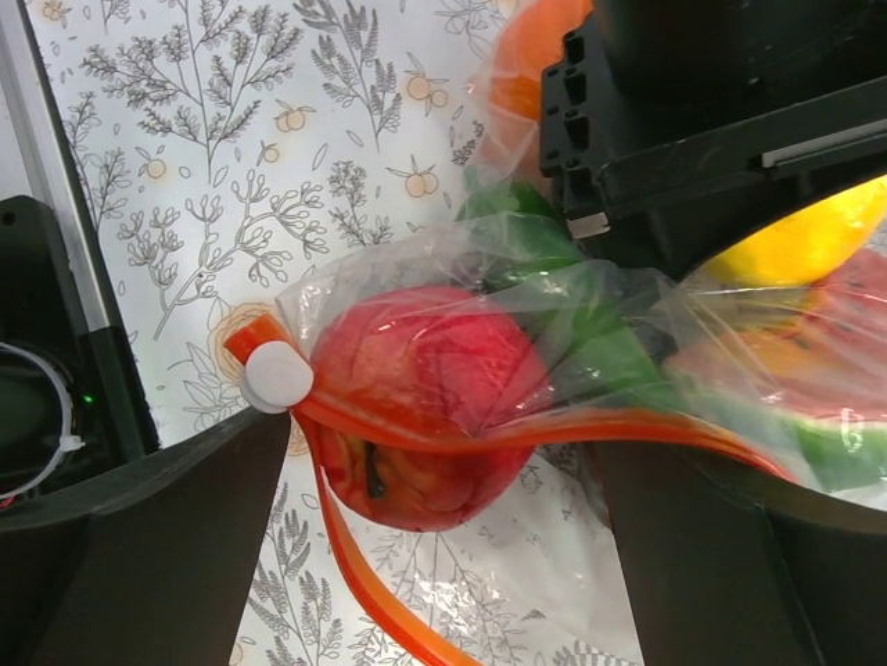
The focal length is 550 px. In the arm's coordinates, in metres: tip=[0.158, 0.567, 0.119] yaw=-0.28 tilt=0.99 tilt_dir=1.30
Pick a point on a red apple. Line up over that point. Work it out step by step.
Red apple: pixel (416, 403)
Going straight down, the gripper lands at: (438, 409)
Gap right in the image ~ -0.006 m
Gap up in the image ~ 0.002 m
Image right, in the arm's axes = (cos(yaw), sin(yaw)) = (cos(-0.28), sin(-0.28)) = (0.961, -0.276)
Image up, in the arm's axes = (-sin(yaw), cos(yaw)) = (0.276, 0.961)
Move = gap right * image right + gap up * image up = -0.006 * (0.961, -0.276) + 0.002 * (0.276, 0.961) = (-0.005, 0.004) m
Target = tip + move = (0.158, 0.567) + (-0.005, 0.004) = (0.153, 0.571) m
Length of the move = sqrt((-0.005)**2 + 0.004**2) = 0.006 m
Lined up before moving (within 0.02 m)? 0.006 < 0.02, so yes
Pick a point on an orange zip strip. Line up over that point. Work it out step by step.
Orange zip strip: pixel (555, 433)
Going straight down, the gripper lands at: (438, 409)
Gap right in the image ~ 0.029 m
Gap up in the image ~ -0.005 m
Image right, in the arm's axes = (cos(yaw), sin(yaw)) = (cos(-0.28), sin(-0.28)) = (0.961, -0.276)
Image up, in the arm's axes = (-sin(yaw), cos(yaw)) = (0.276, 0.961)
Move = gap right * image right + gap up * image up = 0.029 * (0.961, -0.276) + (-0.005) * (0.276, 0.961) = (0.026, -0.013) m
Target = tip + move = (0.158, 0.567) + (0.026, -0.013) = (0.184, 0.554) m
Length of the move = sqrt(0.026**2 + (-0.013)**2) = 0.029 m
Lined up before moving (within 0.02 m)? 0.029 >= 0.02, so no
